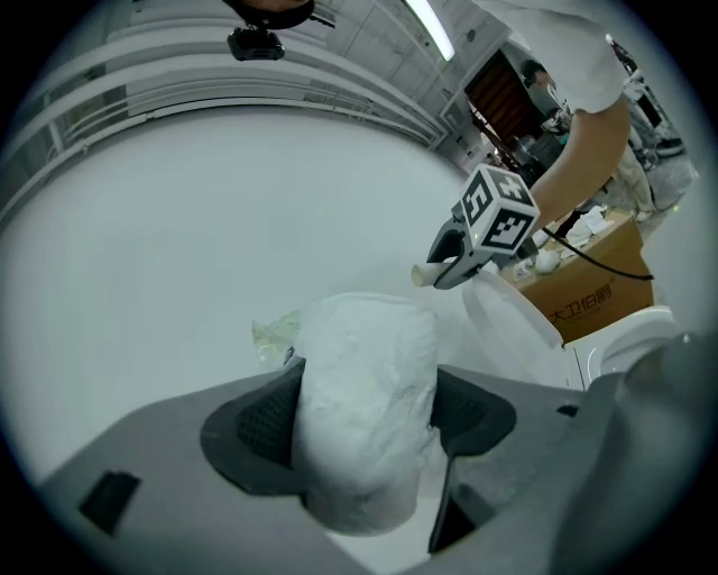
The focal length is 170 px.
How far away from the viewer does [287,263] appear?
367 mm

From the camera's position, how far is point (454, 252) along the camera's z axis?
301mm

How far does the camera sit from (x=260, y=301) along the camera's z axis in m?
0.31

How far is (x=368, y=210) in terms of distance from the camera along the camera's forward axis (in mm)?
593

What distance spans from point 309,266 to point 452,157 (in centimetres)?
564.7

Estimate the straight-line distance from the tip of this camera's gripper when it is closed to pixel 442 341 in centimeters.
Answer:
44.7

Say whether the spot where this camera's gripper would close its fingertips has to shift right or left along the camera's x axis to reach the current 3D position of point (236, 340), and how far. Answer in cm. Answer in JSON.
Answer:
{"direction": "left", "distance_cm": 23.3}

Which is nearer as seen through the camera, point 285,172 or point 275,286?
point 275,286

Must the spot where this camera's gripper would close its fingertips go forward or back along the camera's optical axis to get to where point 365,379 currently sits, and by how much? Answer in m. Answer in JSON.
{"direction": "back", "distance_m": 0.047}

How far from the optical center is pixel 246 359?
251 mm

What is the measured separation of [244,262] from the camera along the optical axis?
1.052ft

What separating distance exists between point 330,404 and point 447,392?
0.05 meters

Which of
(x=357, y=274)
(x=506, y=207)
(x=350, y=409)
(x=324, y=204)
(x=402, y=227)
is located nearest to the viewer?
(x=350, y=409)

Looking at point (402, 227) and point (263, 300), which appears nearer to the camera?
point (263, 300)

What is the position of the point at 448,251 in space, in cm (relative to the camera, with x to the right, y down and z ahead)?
(16.6, -6.6, 30.0)

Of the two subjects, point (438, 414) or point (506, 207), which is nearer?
point (438, 414)

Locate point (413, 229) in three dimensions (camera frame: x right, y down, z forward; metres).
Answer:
(0.218, -0.234, 0.676)

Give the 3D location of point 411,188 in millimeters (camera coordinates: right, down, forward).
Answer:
(293, -574, 899)

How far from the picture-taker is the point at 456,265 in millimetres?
241

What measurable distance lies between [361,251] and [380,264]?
0.226ft

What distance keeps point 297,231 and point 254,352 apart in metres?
0.30

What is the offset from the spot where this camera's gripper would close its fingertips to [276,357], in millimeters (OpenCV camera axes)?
(-124, 46, 98)

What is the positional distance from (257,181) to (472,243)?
591 mm

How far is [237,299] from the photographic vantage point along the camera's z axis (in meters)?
0.29

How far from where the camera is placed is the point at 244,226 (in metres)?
0.35

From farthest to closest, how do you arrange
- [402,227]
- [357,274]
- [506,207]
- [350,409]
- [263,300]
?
[402,227] > [357,274] > [263,300] > [506,207] > [350,409]

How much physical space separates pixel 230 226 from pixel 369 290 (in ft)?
1.26
